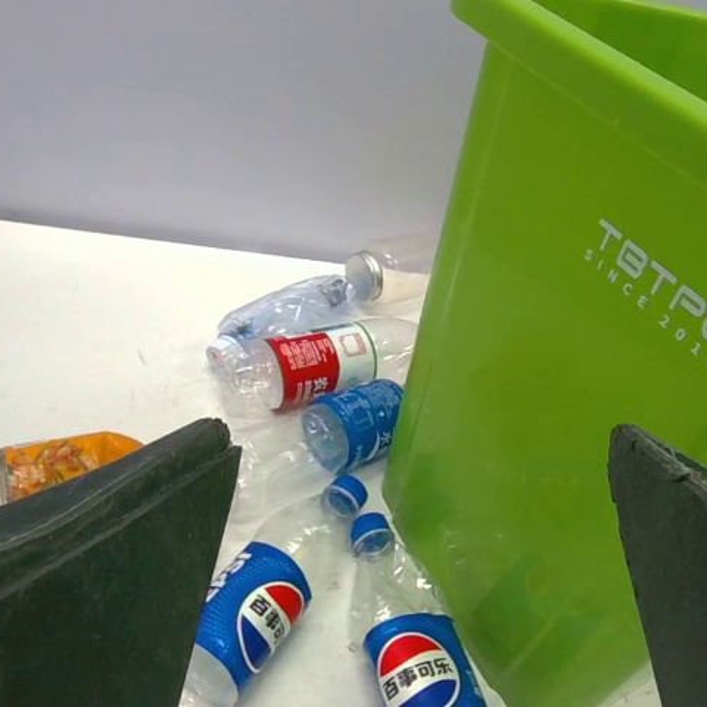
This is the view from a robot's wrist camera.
Prompt: If the goal is to move the gripper away from the bottle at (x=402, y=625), is the correct sideways direction left or right? Answer in JSON.
Response: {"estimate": "right"}

Prompt: Would the fingertips undershoot the level of the bottle were the gripper moved 2 centimeters forward along its axis? Answer in JSON.
Response: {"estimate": true}

